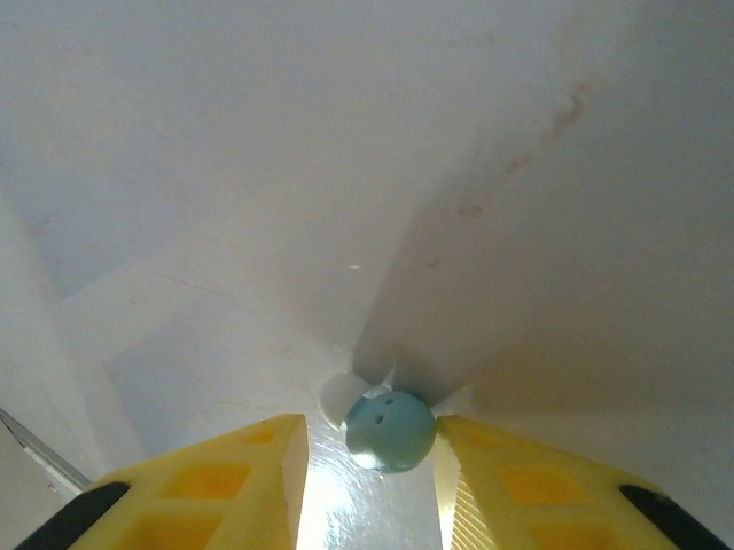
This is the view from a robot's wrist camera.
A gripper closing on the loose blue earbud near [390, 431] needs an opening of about 1.8cm.
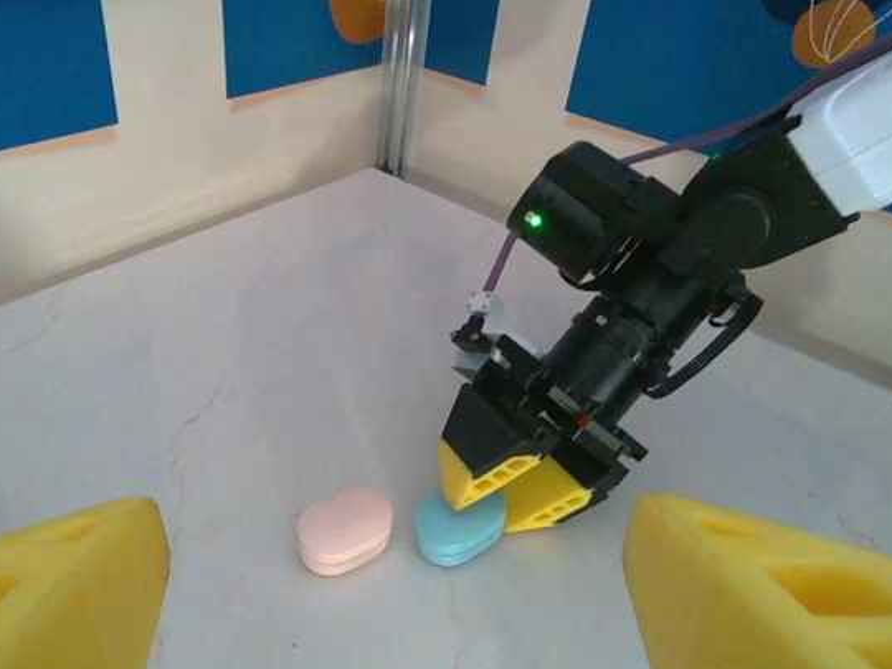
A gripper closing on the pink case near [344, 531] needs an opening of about 5.9cm.
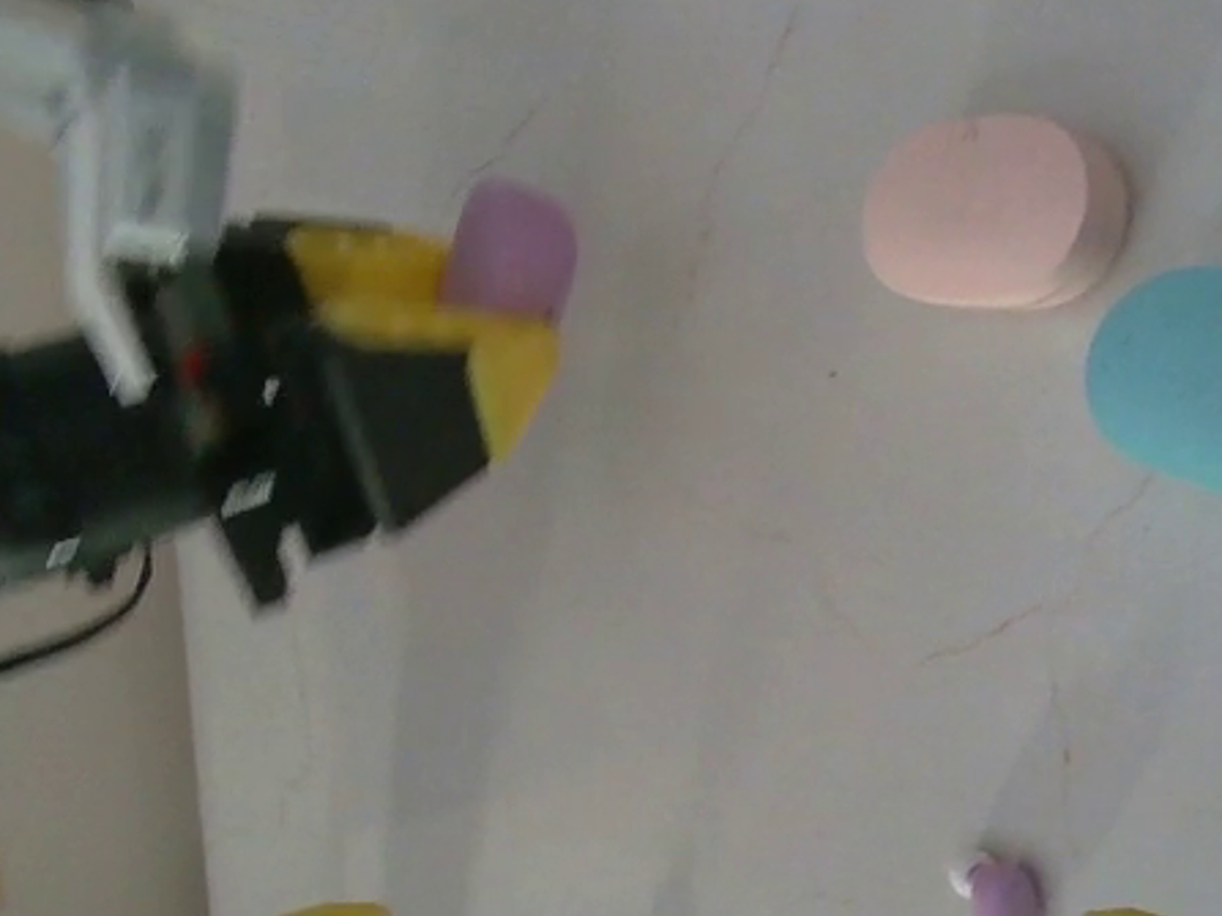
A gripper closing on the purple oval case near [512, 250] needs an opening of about 3.4cm.
